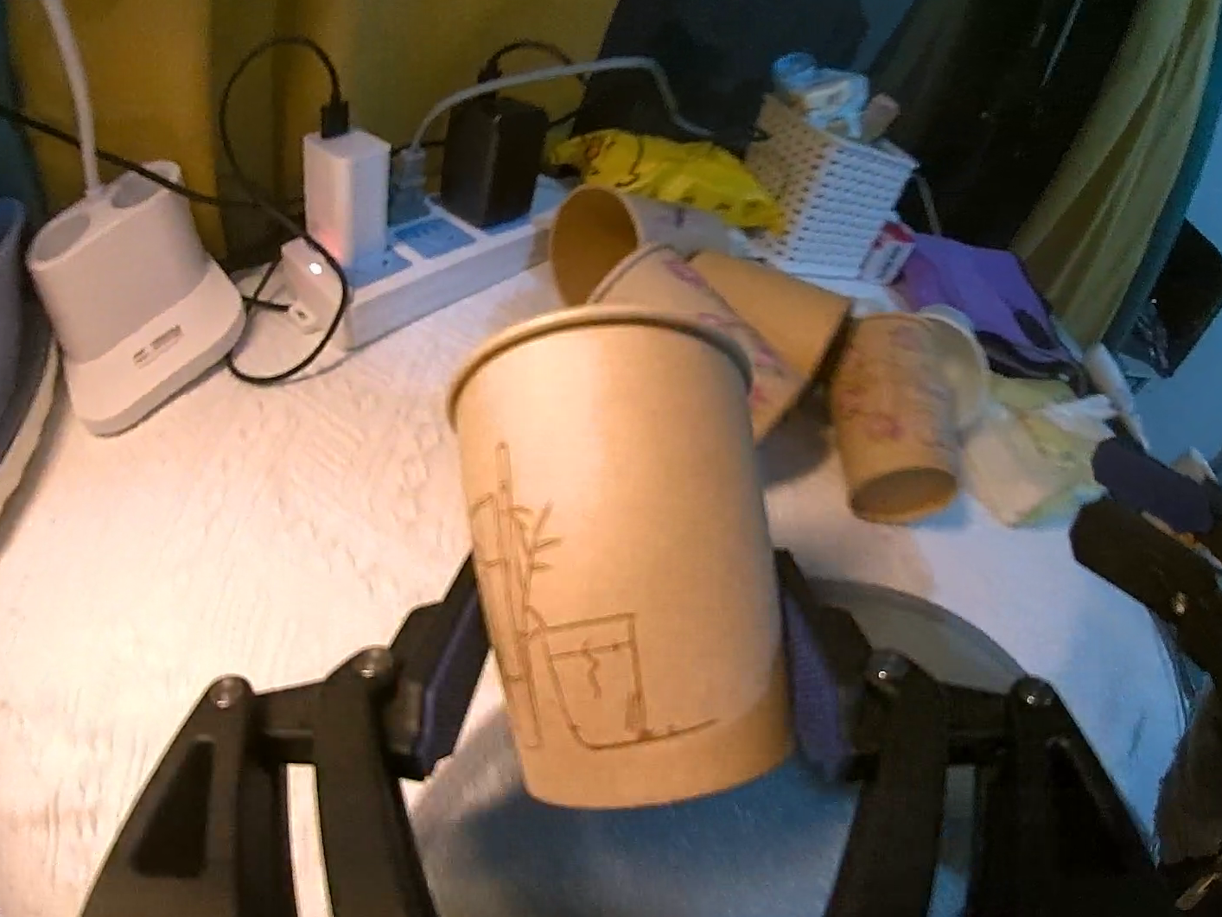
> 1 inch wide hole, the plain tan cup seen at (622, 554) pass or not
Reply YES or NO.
NO
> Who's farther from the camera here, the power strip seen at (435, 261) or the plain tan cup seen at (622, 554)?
Looks like the power strip.
